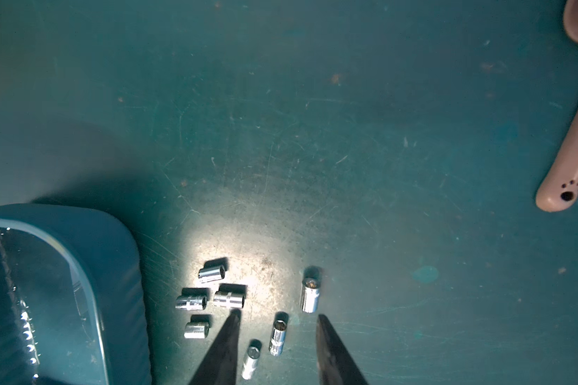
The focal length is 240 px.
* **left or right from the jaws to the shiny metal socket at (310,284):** Right
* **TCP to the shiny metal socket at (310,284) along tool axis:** 8.8 centimetres
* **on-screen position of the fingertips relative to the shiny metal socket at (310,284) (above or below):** Below
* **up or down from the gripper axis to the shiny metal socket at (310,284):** Down
